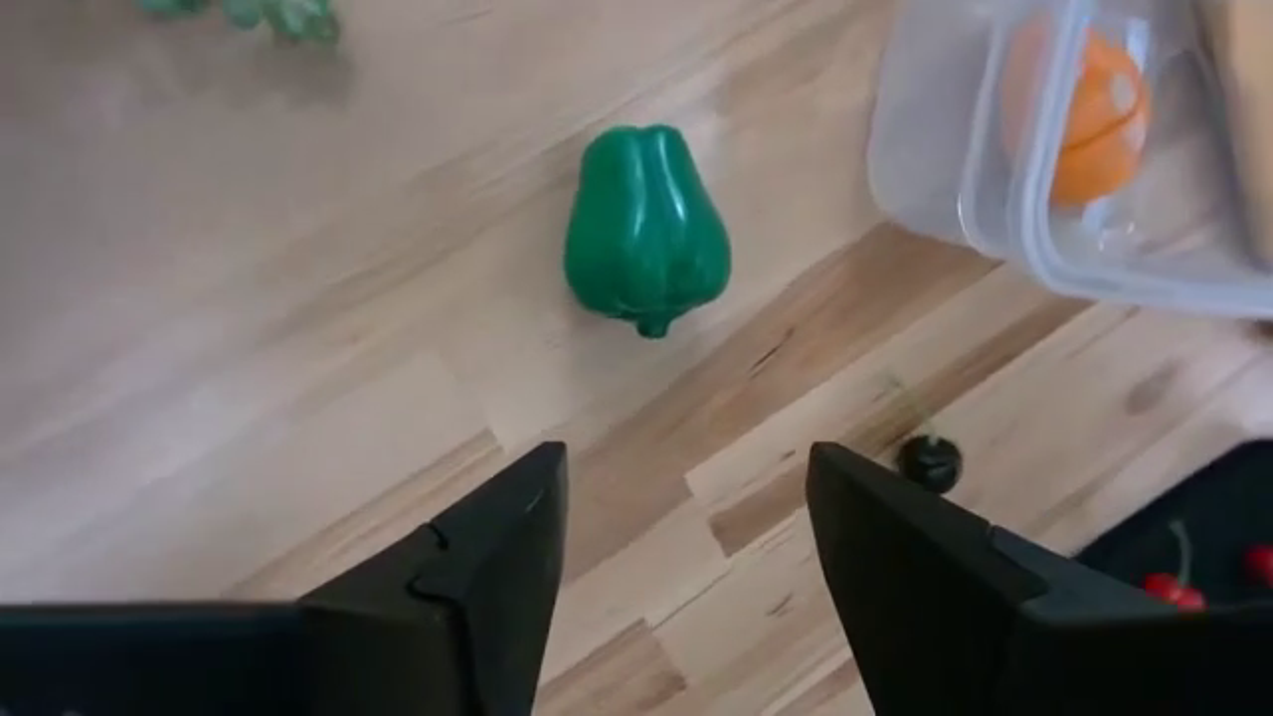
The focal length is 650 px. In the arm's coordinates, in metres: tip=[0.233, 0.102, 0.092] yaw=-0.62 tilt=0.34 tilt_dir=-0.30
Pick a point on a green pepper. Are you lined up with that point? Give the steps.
Green pepper: pixel (647, 239)
Where the gripper would land: (561, 343)
Error right in the picture ≈ 0.014 m
Error up in the picture ≈ 0.035 m
Picture right, in the arm's axes = (cos(yaw), sin(yaw)) = (cos(-0.62), sin(-0.62)) = (0.814, -0.581)
Picture up, in the arm's axes = (-sin(yaw), cos(yaw)) = (0.581, 0.814)
Move = error right × picture right + error up × picture up = 0.014 × (0.814, -0.581) + 0.035 × (0.581, 0.814) = (0.032, 0.020) m
Goal = tip + move = (0.233, 0.102) + (0.032, 0.020) = (0.265, 0.122) m
Distance to move = √(0.032² + 0.020²) = 0.038 m
Lined up (within 0.02 m)? 0.038 ≥ 0.02, so no
